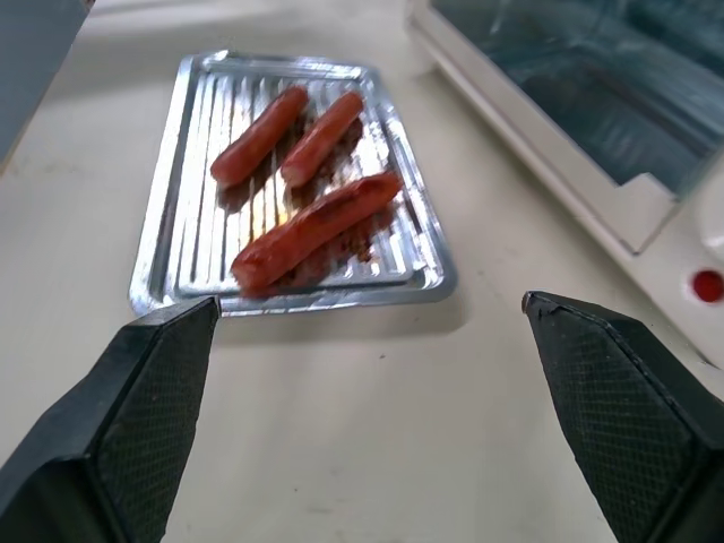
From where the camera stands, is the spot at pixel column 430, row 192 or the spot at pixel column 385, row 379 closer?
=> The spot at pixel column 385, row 379, I think.
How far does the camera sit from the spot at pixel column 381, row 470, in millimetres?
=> Approximately 161 mm.
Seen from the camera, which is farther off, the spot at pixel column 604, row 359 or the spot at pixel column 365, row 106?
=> The spot at pixel column 365, row 106 is more distant.
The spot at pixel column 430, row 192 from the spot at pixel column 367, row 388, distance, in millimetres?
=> Approximately 134 mm.
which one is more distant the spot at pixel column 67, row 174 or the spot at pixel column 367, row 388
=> It's the spot at pixel column 67, row 174.
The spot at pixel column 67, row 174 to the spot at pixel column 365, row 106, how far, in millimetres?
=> Roughly 187 mm in a straight line.
